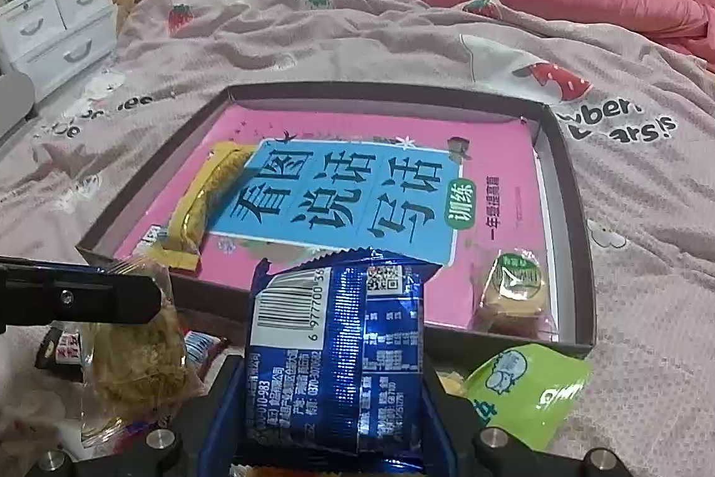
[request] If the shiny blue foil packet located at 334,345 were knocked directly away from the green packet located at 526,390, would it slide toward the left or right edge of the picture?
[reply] Left
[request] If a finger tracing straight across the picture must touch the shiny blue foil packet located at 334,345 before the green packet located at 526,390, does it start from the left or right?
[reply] Left
